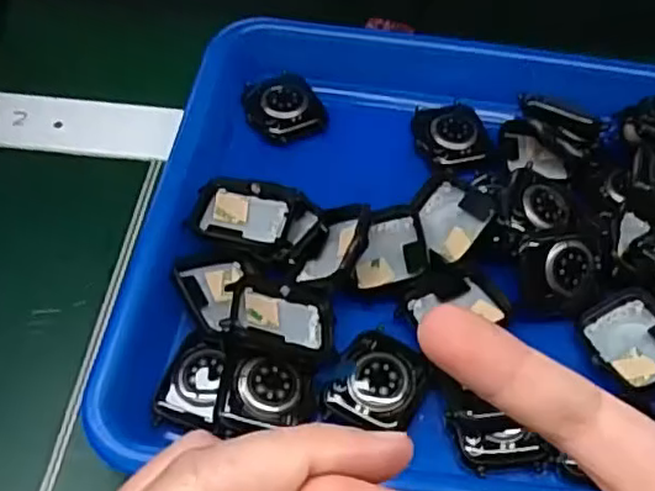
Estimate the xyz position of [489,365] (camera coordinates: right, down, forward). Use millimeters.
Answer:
(35, 26, 149)

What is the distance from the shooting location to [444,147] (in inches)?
13.72

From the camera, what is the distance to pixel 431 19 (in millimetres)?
1135

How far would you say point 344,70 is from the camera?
38.8 cm

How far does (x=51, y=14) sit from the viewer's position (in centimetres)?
171.0

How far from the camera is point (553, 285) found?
290 millimetres

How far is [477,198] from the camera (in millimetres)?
316

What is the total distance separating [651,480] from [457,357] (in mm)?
51

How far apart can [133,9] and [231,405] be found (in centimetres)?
195.3

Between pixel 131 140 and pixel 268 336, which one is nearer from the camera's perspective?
pixel 268 336

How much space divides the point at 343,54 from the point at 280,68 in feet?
0.120

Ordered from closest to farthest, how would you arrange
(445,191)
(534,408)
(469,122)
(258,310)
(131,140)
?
(534,408), (258,310), (445,191), (469,122), (131,140)

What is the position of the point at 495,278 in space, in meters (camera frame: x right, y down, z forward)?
(0.075, 0.015, 0.306)

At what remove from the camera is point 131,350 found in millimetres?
271

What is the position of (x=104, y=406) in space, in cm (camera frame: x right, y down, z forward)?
(-8.1, 5.9, 25.5)

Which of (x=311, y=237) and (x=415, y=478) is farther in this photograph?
(x=311, y=237)

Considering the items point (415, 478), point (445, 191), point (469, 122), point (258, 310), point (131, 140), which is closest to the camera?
point (415, 478)

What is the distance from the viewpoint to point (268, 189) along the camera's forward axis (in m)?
0.324

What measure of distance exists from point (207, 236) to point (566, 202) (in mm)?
165

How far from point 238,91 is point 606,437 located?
0.272 metres

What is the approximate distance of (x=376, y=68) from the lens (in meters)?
0.391

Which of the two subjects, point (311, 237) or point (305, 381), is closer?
point (305, 381)

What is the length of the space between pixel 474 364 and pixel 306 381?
0.130 m
